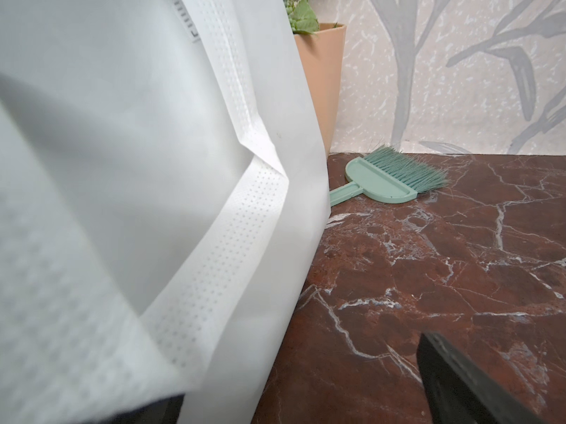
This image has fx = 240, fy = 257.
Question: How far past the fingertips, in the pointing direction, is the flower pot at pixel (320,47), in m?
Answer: 0.204 metres

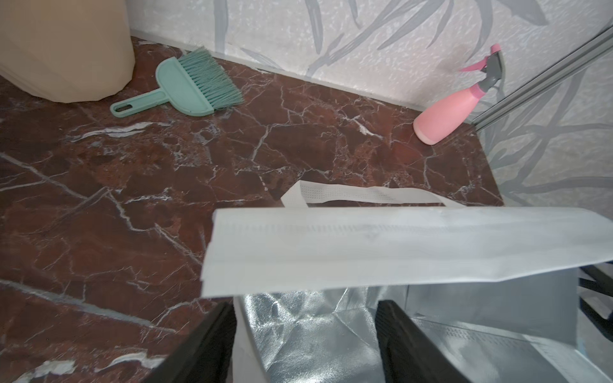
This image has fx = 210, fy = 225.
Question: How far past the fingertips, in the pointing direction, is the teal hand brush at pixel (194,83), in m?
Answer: 0.363 metres

